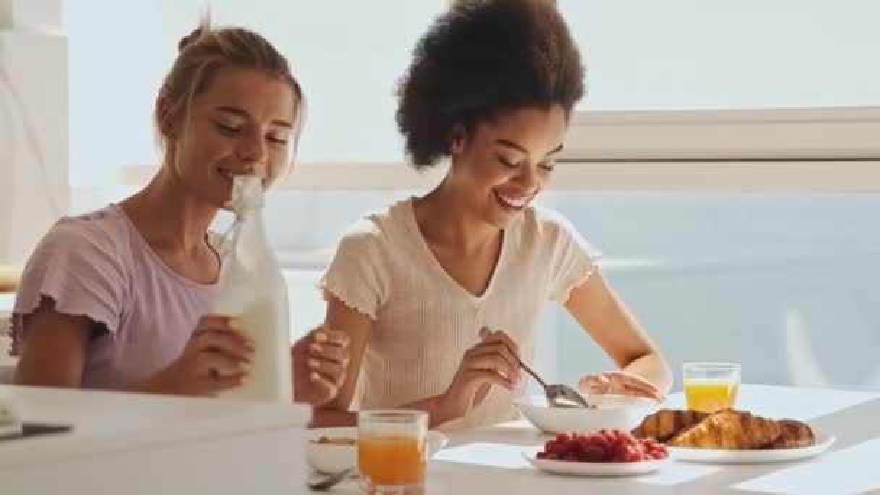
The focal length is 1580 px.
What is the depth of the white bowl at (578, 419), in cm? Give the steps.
Edges: (517, 406), (658, 406)
Physical size ≈ 21.1 cm
Size in the image = 658 - 517 = 141 px
Distance from the camera = focal length * physical size / size in the image = 1580 * 21.1 / 141 = 236.4 cm
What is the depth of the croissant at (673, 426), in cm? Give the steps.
Edges: (632, 432), (708, 414)
Physical size ≈ 11.4 cm
Size in the image = sqrt((708 - 632)^2 + (432 - 414)^2) = 78 px
Distance from the camera = focal length * physical size / size in the image = 1580 * 11.4 / 78 = 230.9 cm
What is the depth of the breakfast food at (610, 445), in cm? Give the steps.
Edges: (536, 454), (669, 454)
Physical size ≈ 17.1 cm
Size in the image = 669 - 536 = 133 px
Distance from the camera = focal length * physical size / size in the image = 1580 * 17.1 / 133 = 203.1 cm
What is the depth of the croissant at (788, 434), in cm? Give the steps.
Edges: (770, 442), (815, 442)
Physical size ≈ 6.3 cm
Size in the image = 815 - 770 = 45 px
Distance from the camera = focal length * physical size / size in the image = 1580 * 6.3 / 45 = 221.2 cm
